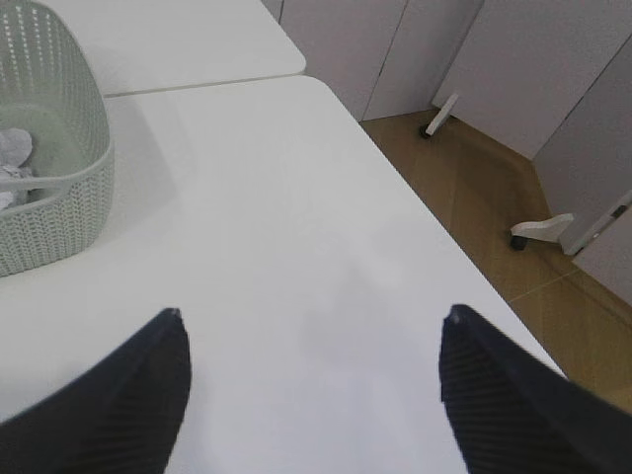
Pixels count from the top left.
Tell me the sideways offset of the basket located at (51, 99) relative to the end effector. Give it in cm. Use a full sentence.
In the left-right direction, the basket located at (51, 99) is displaced from the claw by 22.5 centimeters left.
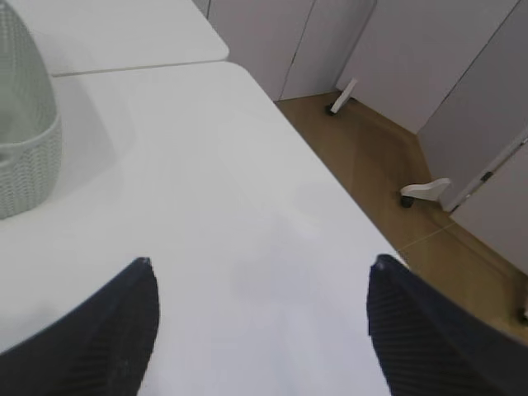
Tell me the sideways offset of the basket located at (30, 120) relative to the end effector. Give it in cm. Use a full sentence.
In the left-right direction, the basket located at (30, 120) is displaced from the claw by 22.0 centimeters left.
